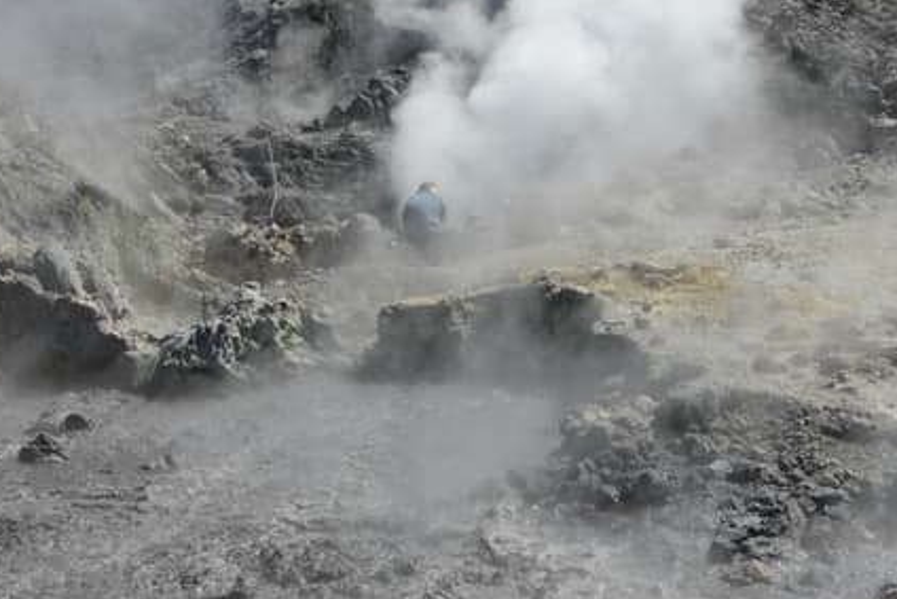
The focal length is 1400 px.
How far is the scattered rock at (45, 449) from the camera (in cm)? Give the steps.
Edges: (17, 452), (64, 448)
True span ≈ 32.1 cm
Span in pixels = √((64 − 17)² + (452 − 448)²) = 47 px
Distance from the camera = focal length × true span ÷ span in pixels = 1400 × 32.1 ÷ 47 = 956.2 cm
